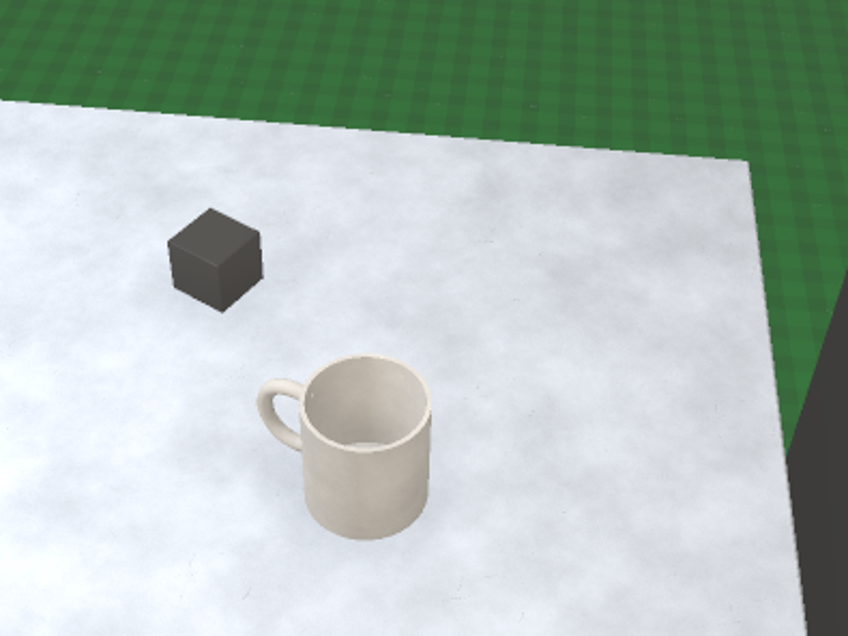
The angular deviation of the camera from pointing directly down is 46 degrees.
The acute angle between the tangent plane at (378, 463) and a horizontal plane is 90 degrees.
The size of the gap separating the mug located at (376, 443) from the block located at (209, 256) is 5.0 in.
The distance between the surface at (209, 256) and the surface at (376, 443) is 7.2 in.
